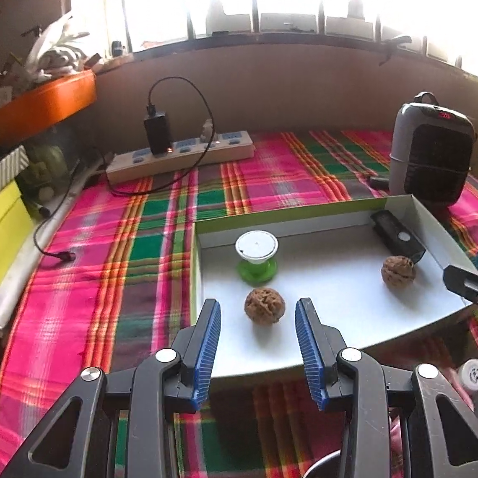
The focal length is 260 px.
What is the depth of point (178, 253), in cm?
25.2
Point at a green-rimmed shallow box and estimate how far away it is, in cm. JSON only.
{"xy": [331, 256], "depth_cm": 23.9}
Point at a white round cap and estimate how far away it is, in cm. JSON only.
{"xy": [256, 247], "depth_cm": 20.9}
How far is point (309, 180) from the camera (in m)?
0.35
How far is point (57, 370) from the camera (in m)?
0.15
